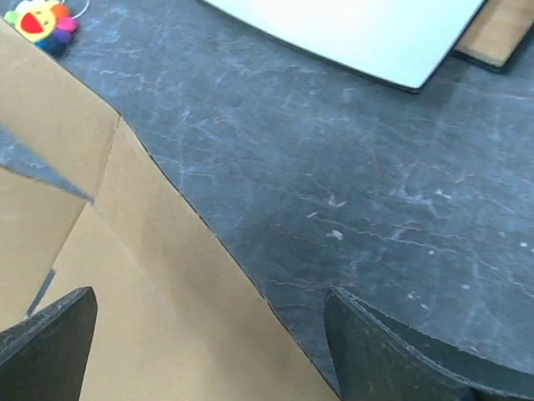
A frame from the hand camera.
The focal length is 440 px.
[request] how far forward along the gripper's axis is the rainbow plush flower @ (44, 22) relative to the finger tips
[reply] About 0.347 m.
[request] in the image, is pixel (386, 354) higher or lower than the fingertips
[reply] Pixel (386, 354) is lower in the image.
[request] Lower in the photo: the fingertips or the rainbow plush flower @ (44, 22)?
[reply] In the photo, the fingertips appear lower than the rainbow plush flower @ (44, 22).
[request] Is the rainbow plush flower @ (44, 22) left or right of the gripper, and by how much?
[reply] 0.157 m to the left, approximately.
